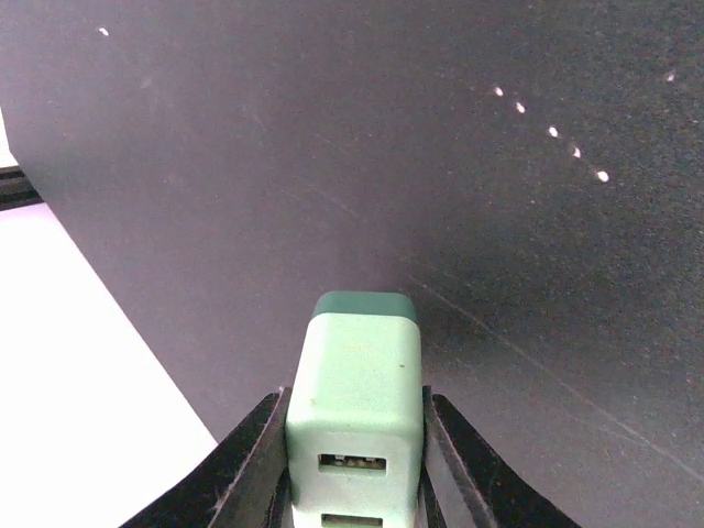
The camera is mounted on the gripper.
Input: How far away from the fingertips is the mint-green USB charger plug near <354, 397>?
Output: approx. 1.6cm
